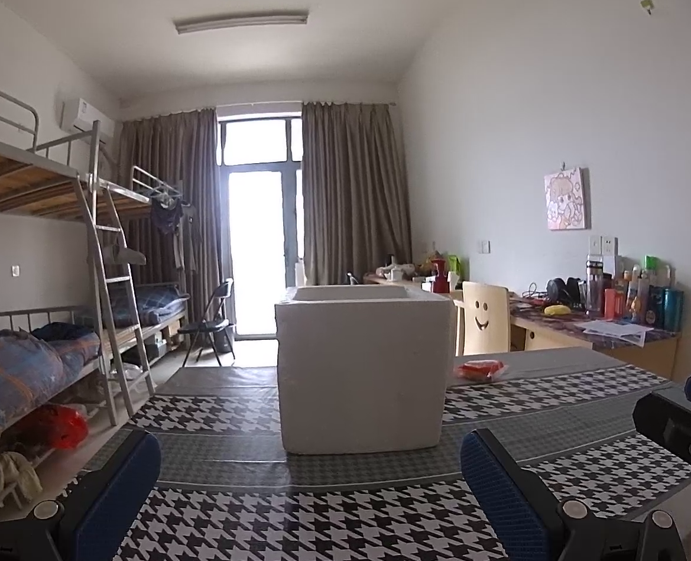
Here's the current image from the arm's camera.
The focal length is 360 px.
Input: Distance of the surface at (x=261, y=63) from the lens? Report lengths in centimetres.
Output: 334.3
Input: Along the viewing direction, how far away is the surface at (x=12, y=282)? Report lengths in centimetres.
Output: 181.5
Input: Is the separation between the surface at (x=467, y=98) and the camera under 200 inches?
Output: Yep
